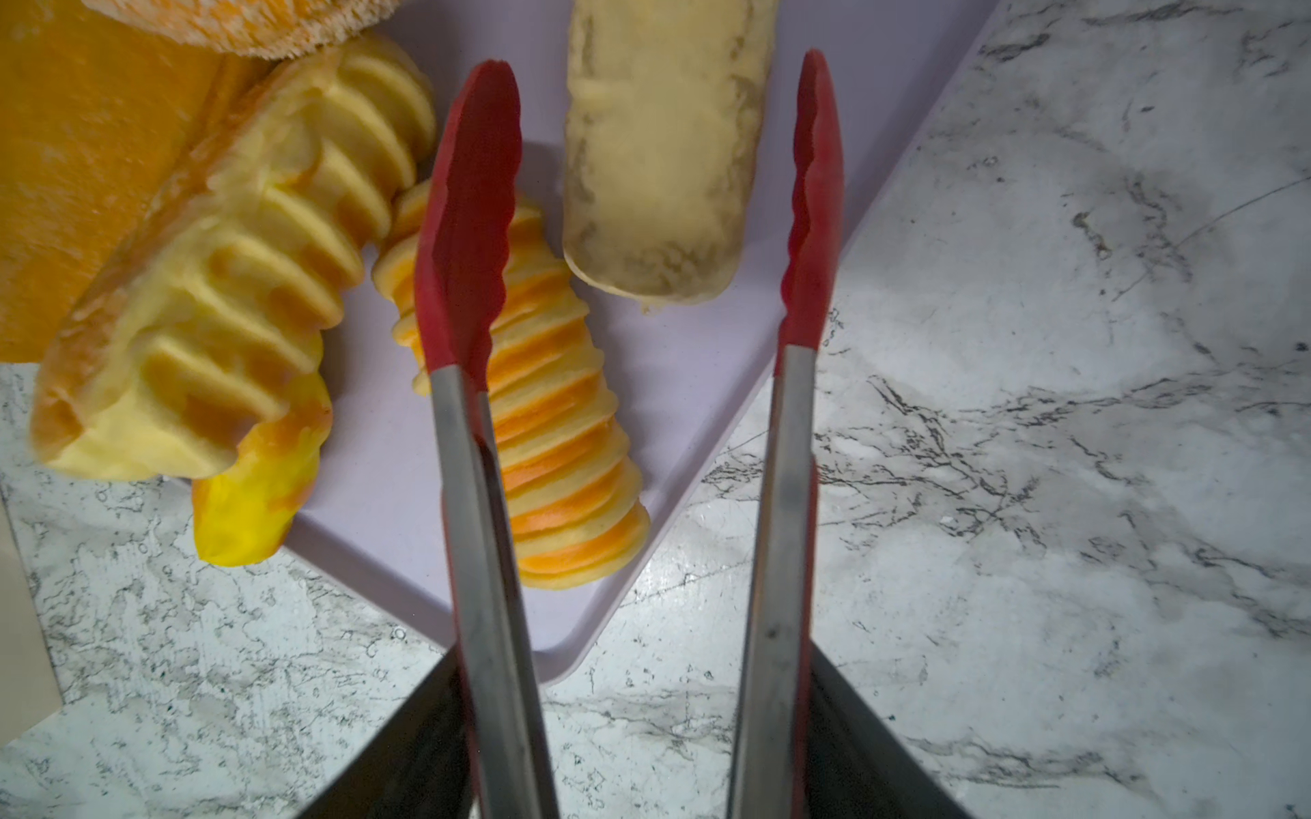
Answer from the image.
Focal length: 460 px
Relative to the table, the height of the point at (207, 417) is 3.7 inches.
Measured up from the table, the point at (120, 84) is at 2.0 inches.
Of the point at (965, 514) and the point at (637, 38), the point at (637, 38) is higher.
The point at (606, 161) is 1.9 inches above the table.
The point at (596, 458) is 1.5 inches above the table.
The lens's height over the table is 7.4 inches.
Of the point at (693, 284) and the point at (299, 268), the point at (693, 284) is lower.
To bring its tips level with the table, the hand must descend 4.2 inches.
